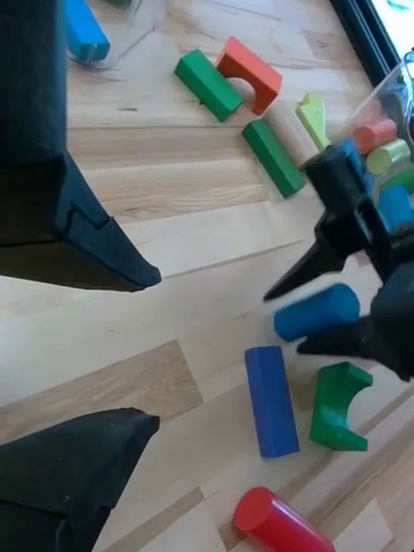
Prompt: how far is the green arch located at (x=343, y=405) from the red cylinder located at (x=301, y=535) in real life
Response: 0.106m

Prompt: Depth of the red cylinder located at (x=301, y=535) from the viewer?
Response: 0.208m

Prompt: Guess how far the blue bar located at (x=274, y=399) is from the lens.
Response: 0.251m

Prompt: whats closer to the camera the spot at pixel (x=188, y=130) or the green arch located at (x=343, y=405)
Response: The green arch located at (x=343, y=405)

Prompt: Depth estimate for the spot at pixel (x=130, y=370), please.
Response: 0.223m

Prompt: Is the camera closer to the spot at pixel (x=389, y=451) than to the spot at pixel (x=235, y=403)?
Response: No

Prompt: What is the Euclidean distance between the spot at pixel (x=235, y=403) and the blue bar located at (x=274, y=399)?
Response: 0.027m

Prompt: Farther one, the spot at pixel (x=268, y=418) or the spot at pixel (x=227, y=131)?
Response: The spot at pixel (x=227, y=131)

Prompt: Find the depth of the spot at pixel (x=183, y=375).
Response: 0.240m

